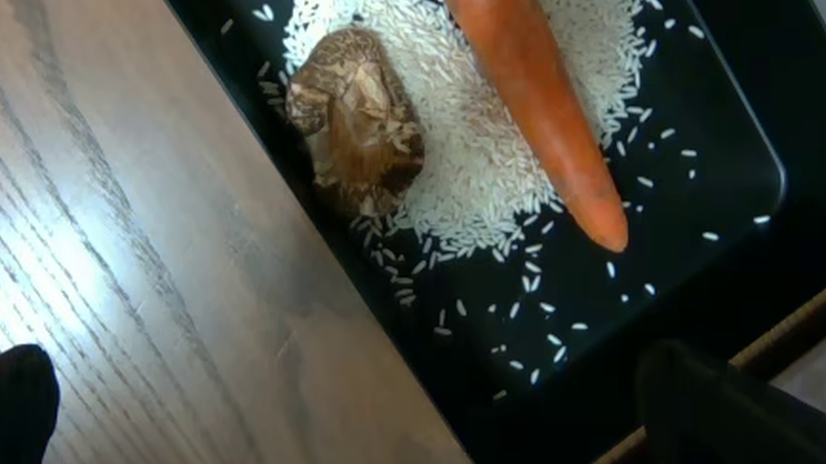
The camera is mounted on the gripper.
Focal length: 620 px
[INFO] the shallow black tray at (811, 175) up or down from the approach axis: down
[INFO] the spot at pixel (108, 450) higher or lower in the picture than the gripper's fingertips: lower
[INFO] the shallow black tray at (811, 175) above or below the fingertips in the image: above
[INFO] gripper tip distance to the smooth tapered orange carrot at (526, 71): 152 millimetres
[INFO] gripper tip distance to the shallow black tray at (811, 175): 244 millimetres
